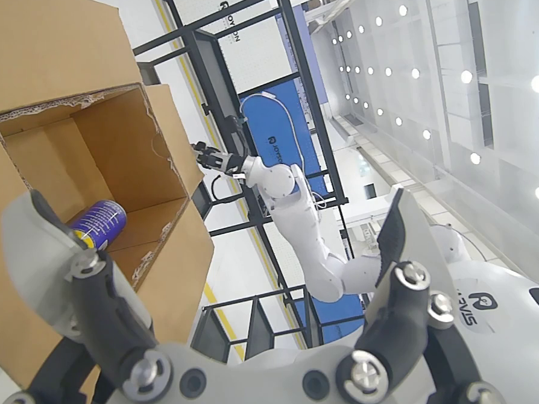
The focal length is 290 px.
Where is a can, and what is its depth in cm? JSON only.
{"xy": [102, 222], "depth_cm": 45.1}
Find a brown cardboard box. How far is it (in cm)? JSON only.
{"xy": [73, 125], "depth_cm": 52.2}
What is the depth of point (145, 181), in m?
0.562
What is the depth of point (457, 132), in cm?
492.3
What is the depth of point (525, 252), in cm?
428.4
